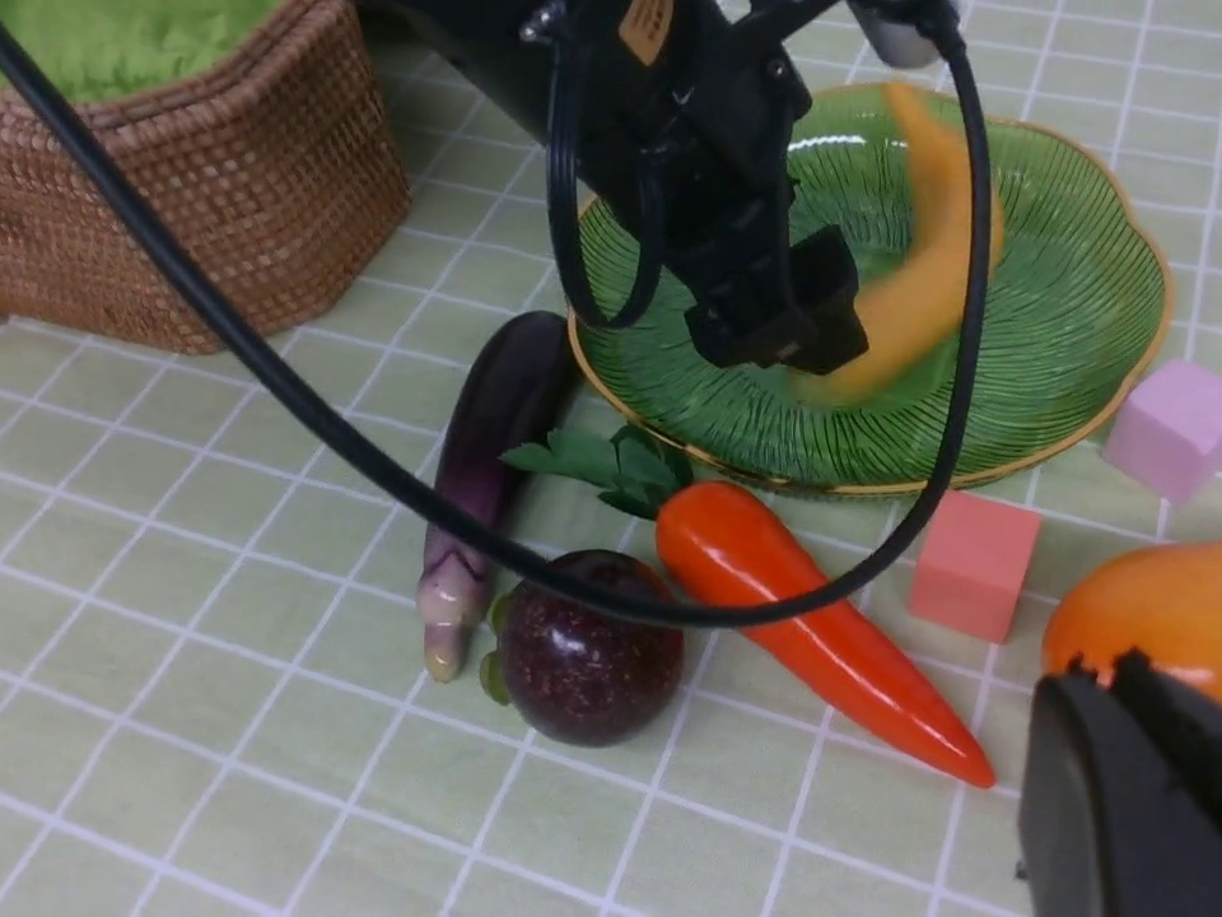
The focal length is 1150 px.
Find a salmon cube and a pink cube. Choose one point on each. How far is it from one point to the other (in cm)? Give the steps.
Salmon cube: pixel (975, 564), depth ≈ 39.3 cm
Pink cube: pixel (1174, 426), depth ≈ 42.5 cm
Difference across the image ≈ 9.5 cm
Depth difference = 42.5 - 39.3 = 3.2 cm
Total distance = √(difference across the image² + depth difference²) = √(9.5² + 3.2²) = 10.0 cm
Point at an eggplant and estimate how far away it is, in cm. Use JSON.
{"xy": [488, 433], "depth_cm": 44.2}
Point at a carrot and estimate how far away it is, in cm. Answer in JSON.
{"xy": [862, 668], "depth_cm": 38.3}
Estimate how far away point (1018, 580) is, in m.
0.388
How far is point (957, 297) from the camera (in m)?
0.452
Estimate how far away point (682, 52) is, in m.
0.316
